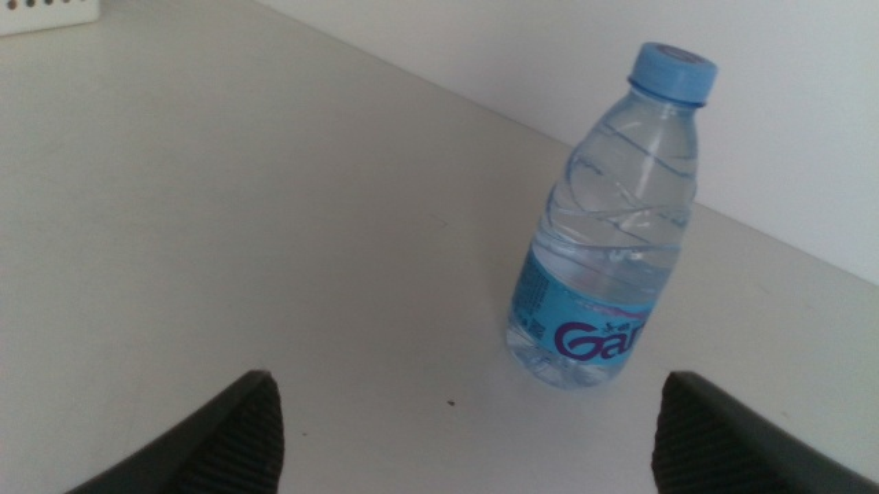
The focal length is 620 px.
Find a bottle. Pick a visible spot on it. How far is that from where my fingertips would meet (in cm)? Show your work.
Where the fingertips would meet: pixel (468, 417), depth ≈ 11.9 cm
Bottle: pixel (613, 218), depth ≈ 26.0 cm
Forward = object depth - fingertip depth = 26.0 - 11.9 = 14.1 cm
Right of the fingertips ≈ 6.9 cm
Down from the fingertips ≈ -4.5 cm
Straight-line distance = √(forward² + right² + down²) = √(14.1² + 6.9² + (-4.5)²) = 16.3 cm
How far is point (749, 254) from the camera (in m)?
0.49
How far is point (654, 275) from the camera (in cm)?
27.5
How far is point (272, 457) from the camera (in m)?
0.11
